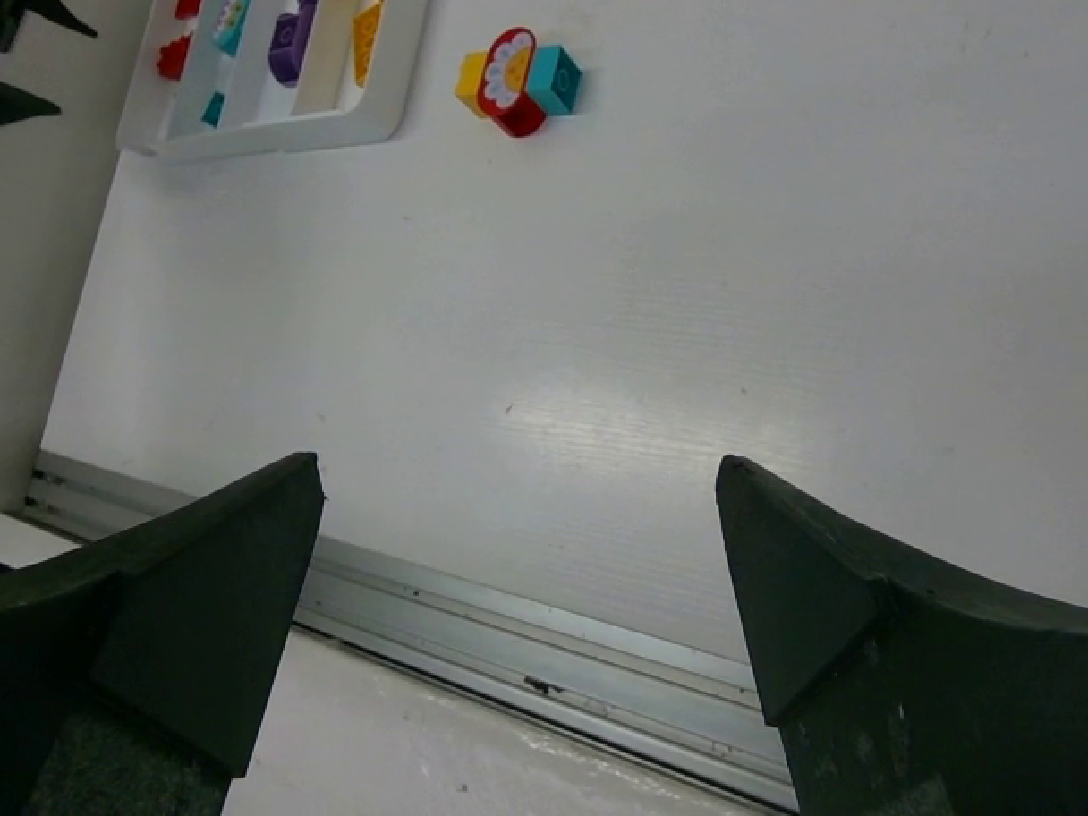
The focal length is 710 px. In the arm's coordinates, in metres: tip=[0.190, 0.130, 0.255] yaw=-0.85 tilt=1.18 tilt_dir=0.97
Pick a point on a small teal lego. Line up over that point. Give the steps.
Small teal lego: pixel (553, 77)
Going straight down, the gripper lands at: (776, 520)
Gap right in the image ≈ -0.108 m
Gap up in the image ≈ 0.274 m
Image right, in the arm's axes = (cos(yaw), sin(yaw)) = (cos(-0.85), sin(-0.85)) = (0.660, -0.751)
Image up, in the arm's axes = (-sin(yaw), cos(yaw)) = (0.751, 0.660)
Move = gap right * image right + gap up * image up = -0.108 * (0.660, -0.751) + 0.274 * (0.751, 0.660) = (0.134, 0.262) m
Goal = tip + move = (0.190, 0.130) + (0.134, 0.262) = (0.324, 0.392) m
Distance to move = sqrt(0.134^2 + 0.262^2) = 0.294 m
Lined up already (within 0.02 m)? 0.294 >= 0.02, so no
